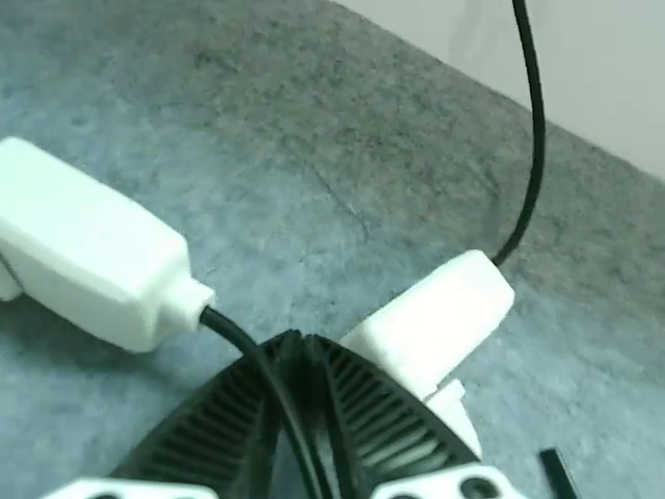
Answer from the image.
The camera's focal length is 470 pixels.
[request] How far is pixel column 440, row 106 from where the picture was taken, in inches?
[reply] 8.0 inches
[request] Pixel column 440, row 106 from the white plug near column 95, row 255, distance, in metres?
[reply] 0.154 metres
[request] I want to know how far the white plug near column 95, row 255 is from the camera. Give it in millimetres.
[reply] 98 millimetres
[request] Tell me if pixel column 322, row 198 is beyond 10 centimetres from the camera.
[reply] yes
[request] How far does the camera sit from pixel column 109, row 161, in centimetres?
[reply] 14.0 centimetres
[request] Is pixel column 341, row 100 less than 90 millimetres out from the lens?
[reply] no
